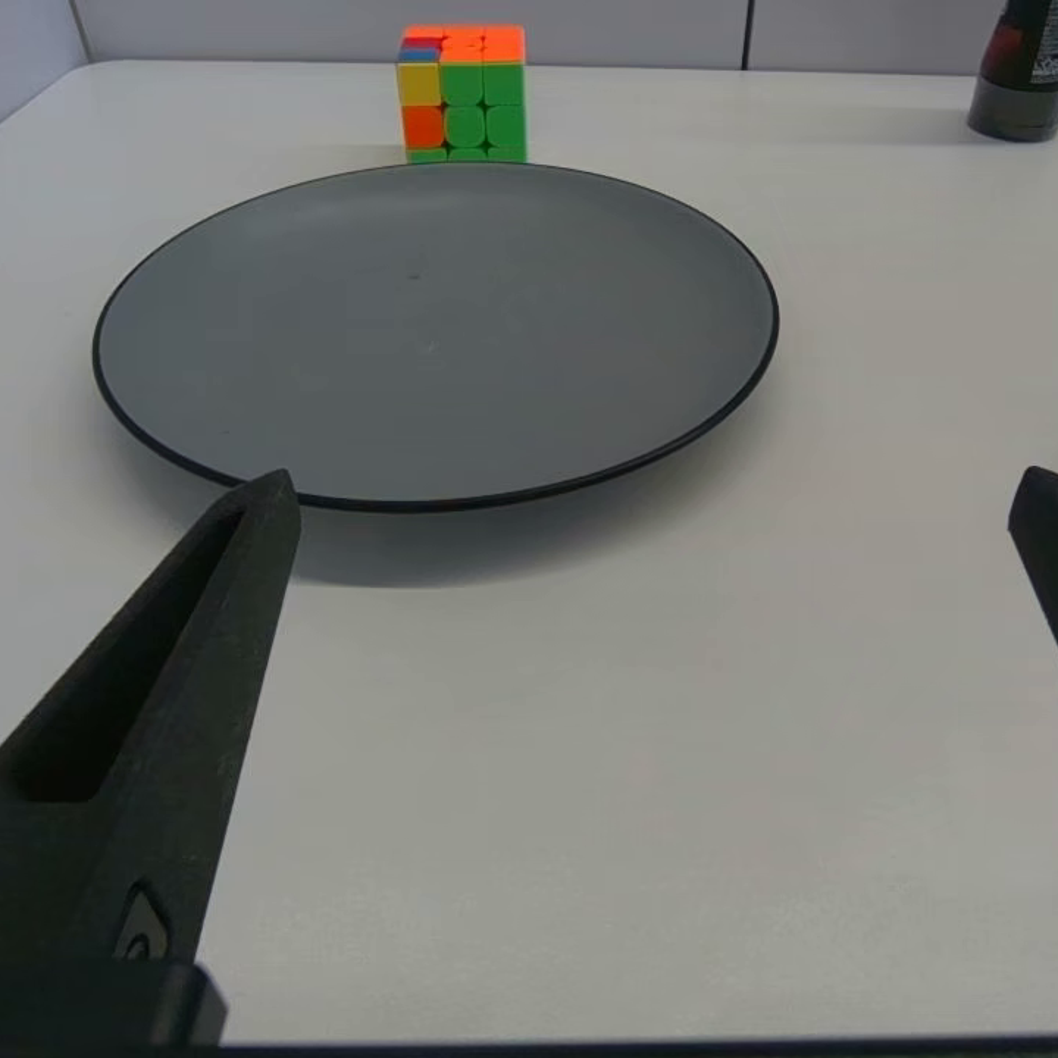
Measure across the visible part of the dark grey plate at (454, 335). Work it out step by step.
Physical size ~ 21.6 cm
Edges: (94, 356), (776, 318)
Apparent size = sqrt((776 - 94)**2 + (356 - 318)**2) = 683 px
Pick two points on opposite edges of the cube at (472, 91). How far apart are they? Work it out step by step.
Physical size ~ 5.5 cm
Edges: (399, 93), (525, 91)
Apparent size = sqrt((525 - 399)**2 + (93 - 91)**2) = 126 px
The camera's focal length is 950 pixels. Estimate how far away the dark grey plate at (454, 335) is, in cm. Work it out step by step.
Distance from the camera = focal length * physical size / apparent size = 950 * 21.6 / 683 = 30.0 cm
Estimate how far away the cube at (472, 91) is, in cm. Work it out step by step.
Distance from the camera = focal length * physical size / apparent size = 950 * 5.5 / 126 = 41.5 cm
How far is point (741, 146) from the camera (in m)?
0.49
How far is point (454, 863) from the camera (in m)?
0.19
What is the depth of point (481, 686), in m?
0.23
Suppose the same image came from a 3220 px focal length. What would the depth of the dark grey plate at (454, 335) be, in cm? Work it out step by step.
Distance from the camera = focal length * physical size / apparent size = 3220 * 21.6 / 683 = 101.8 cm
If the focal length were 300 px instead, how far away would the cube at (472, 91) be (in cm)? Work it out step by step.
Distance from the camera = focal length * physical size / apparent size = 300 * 5.5 / 126 = 13.1 cm
